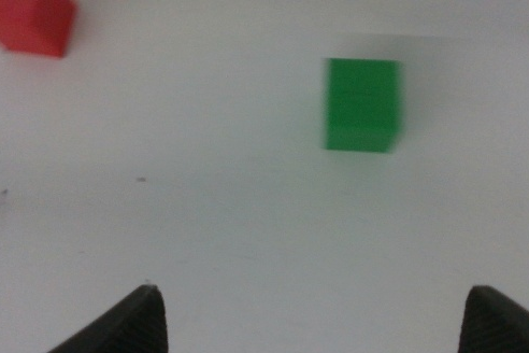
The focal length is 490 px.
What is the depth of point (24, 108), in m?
0.378
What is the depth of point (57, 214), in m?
0.364
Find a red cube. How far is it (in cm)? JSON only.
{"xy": [29, 25], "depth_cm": 34.7}
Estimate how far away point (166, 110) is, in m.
0.376
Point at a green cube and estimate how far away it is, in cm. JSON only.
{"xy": [363, 98], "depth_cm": 32.6}
